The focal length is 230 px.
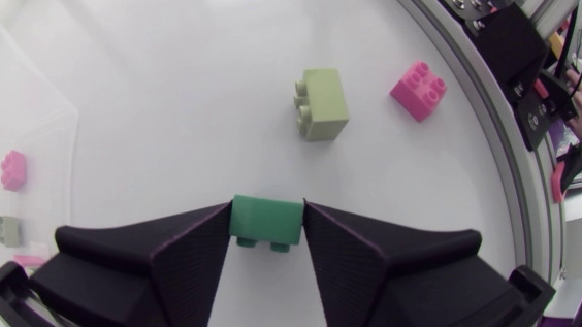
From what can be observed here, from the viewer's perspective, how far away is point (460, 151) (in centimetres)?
14.8

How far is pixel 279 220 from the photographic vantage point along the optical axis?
0.326 ft

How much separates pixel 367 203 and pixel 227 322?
111 millimetres

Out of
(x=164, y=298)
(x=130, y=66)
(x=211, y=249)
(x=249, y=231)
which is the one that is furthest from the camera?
(x=130, y=66)

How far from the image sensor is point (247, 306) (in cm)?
11.7

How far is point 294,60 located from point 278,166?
0.077 metres

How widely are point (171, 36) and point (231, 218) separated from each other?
0.158 metres

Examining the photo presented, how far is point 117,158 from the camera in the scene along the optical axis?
0.130 metres

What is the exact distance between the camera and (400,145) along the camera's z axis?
5.71 inches

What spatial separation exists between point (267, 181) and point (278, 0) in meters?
0.156

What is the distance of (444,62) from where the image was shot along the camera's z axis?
0.548 feet

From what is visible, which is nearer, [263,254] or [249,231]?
[249,231]

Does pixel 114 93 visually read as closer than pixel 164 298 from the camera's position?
No

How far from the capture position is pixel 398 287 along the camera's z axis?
0.039m

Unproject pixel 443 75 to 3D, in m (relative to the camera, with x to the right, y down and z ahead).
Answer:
(0.135, -0.072, 0.163)

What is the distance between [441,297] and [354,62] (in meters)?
0.161

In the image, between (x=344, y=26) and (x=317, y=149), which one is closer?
(x=317, y=149)

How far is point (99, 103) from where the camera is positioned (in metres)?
0.138

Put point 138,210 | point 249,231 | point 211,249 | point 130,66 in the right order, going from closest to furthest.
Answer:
point 211,249 < point 249,231 < point 138,210 < point 130,66

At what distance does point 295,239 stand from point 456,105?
170 mm

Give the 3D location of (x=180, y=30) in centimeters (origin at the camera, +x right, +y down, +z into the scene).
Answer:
(-9.1, -11.1, 15.6)

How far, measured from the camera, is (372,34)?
166 mm

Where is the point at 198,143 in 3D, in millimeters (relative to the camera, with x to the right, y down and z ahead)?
(-57, -12, 136)
